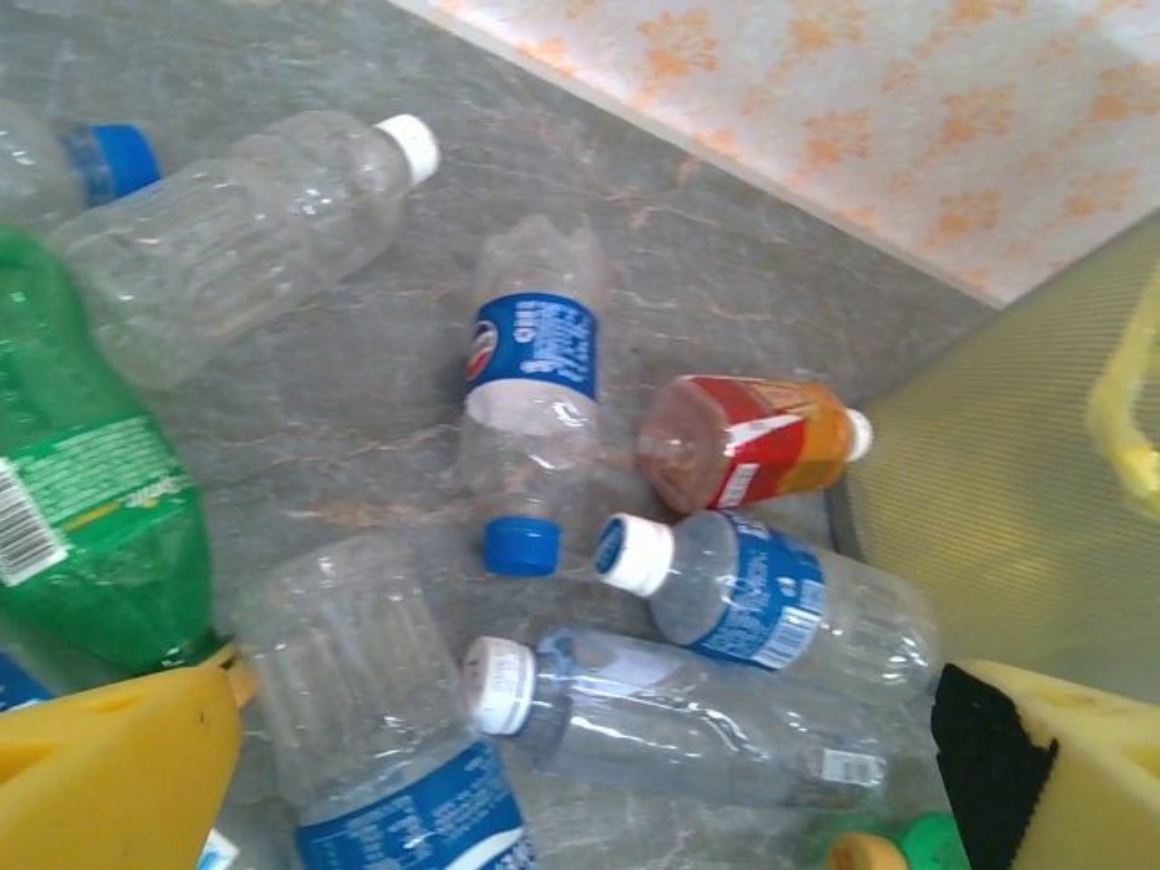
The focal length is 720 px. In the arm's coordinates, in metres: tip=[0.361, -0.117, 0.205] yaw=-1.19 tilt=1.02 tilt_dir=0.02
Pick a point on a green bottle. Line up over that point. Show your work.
Green bottle: at (102, 526)
Where the gripper would land: (341, 753)
Gap right in the picture ≈ -0.074 m
Gap up in the picture ≈ 0.055 m
Picture right, in the arm's axes = (cos(yaw), sin(yaw)) = (cos(-1.19), sin(-1.19)) = (0.372, -0.928)
Picture up, in the arm's axes = (-sin(yaw), cos(yaw)) = (0.928, 0.372)
Move = gap right * picture right + gap up * picture up = -0.074 * (0.372, -0.928) + 0.055 * (0.928, 0.372) = (0.024, 0.089) m
Goal = tip + move = (0.361, -0.117) + (0.024, 0.089) = (0.385, -0.028) m
Distance to move = sqrt(0.024^2 + 0.089^2) = 0.092 m
Lined up before moving (within 0.02 m)? 0.092 >= 0.02, so no
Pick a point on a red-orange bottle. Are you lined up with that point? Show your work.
Red-orange bottle: at (727, 443)
Where the gripper would land: (341, 753)
Gap right in the picture ≈ 0.144 m
Gap up in the picture ≈ 0.126 m
Picture right, in the arm's axes = (cos(yaw), sin(yaw)) = (cos(-1.19), sin(-1.19)) = (0.372, -0.928)
Picture up, in the arm's axes = (-sin(yaw), cos(yaw)) = (0.928, 0.372)
Move = gap right * picture right + gap up * picture up = 0.144 * (0.372, -0.928) + 0.126 * (0.928, 0.372) = (0.170, -0.087) m
Goal = tip + move = (0.361, -0.117) + (0.170, -0.087) = (0.531, -0.204) m
Distance to move = sqrt(0.170^2 + (-0.087)^2) = 0.191 m
Lined up (within 0.02 m)? 0.191 >= 0.02, so no
